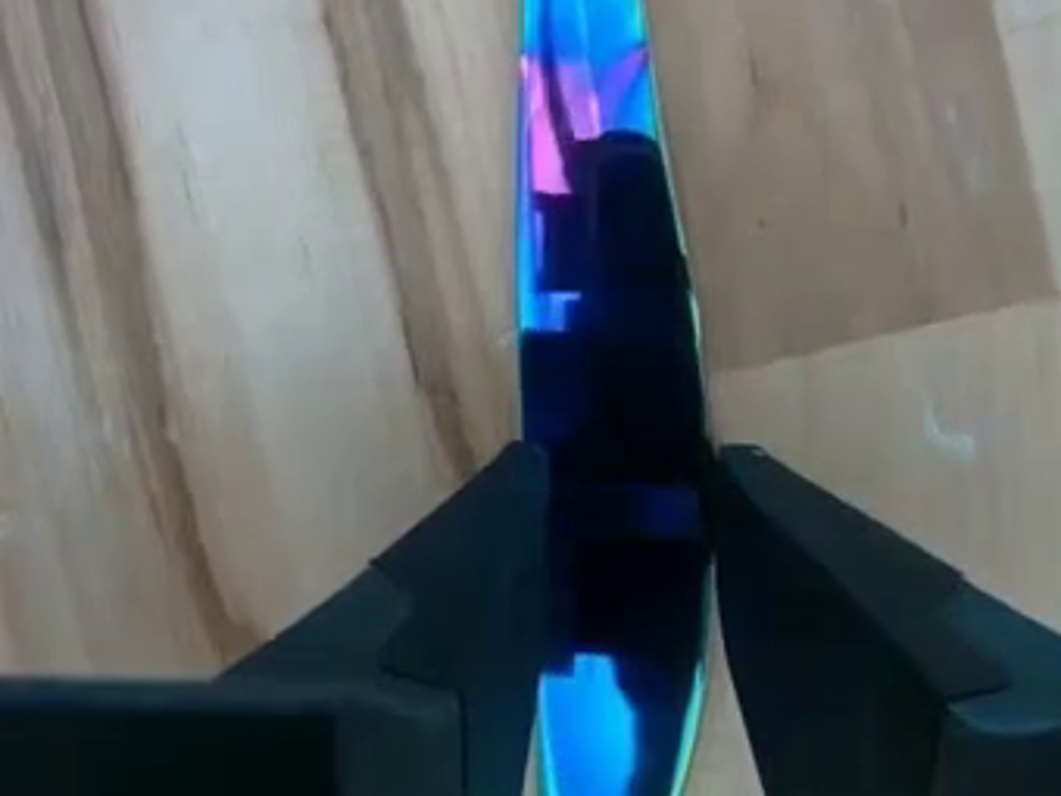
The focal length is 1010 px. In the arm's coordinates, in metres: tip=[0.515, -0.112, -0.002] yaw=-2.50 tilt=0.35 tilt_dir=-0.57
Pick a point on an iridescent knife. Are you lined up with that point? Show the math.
Iridescent knife: at (594, 210)
Going straight down, the gripper lands at: (626, 489)
Error right in the image ≈ -0.003 m
Error up in the image ≈ 0.030 m
Image right, in the arm's axes = (cos(yaw), sin(yaw)) = (cos(-2.50), sin(-2.50)) = (-0.801, -0.598)
Image up, in the arm's axes = (-sin(yaw), cos(yaw)) = (0.598, -0.801)
Move = error right * image right + error up * image up = -0.003 * (-0.801, -0.598) + 0.030 * (0.598, -0.801) = (0.020, -0.022) m
Target = tip + move = (0.515, -0.112) + (0.020, -0.022) = (0.535, -0.134) m
Length of the move = sqrt(0.020^2 + (-0.022)^2) = 0.030 m
Lined up (within 0.02 m)? 0.030 >= 0.02, so no
